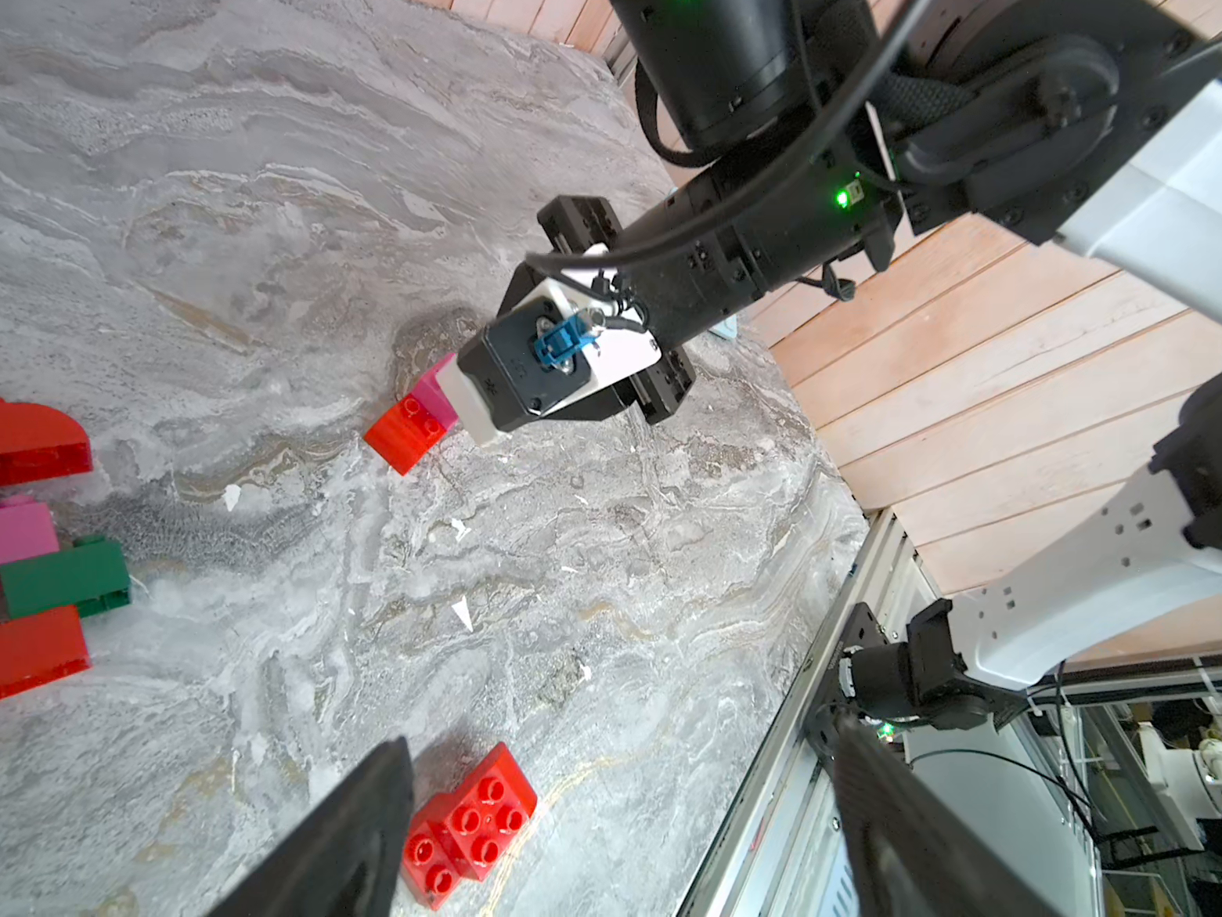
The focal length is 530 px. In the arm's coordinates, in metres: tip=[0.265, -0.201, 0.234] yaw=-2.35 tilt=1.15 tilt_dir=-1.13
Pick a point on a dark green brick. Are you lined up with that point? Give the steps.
Dark green brick: pixel (77, 575)
Going straight down, the gripper lands at: (338, 791)
Gap right in the picture ≈ -0.113 m
Gap up in the picture ≈ 0.062 m
Picture right, in the arm's axes = (cos(yaw), sin(yaw)) = (cos(-2.35), sin(-2.35)) = (-0.703, -0.711)
Picture up, in the arm's axes = (-sin(yaw), cos(yaw)) = (0.711, -0.703)
Move = gap right × picture right + gap up × picture up = -0.113 × (-0.703, -0.711) + 0.062 × (0.711, -0.703) = (0.124, 0.037) m
New position = tip + move = (0.265, -0.201) + (0.124, 0.037) = (0.389, -0.164) m
Length of the move = √(0.124² + 0.037²) = 0.129 m
Lined up (within 0.02 m)? 0.129 ≥ 0.02, so no
